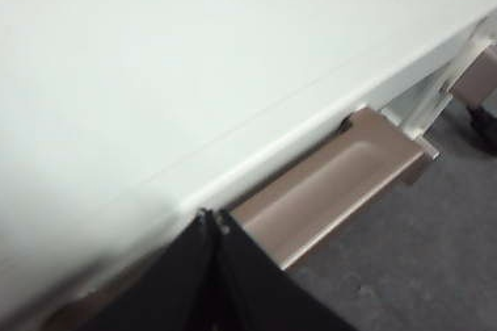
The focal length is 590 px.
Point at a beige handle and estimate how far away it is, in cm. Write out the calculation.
Position in the image: (348, 181)
Edges: (308, 156), (353, 212)
Span in pixels = sqrt((353 - 308)**2 + (212 - 156)**2) = 72 px
Physical span ~ 2.3 cm
Distance from the camera = focal length * physical span / span in pixels = 590 * 2.3 / 72 = 18.8 cm
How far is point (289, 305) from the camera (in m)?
0.09
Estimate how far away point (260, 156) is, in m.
0.18
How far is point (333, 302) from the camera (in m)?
0.38
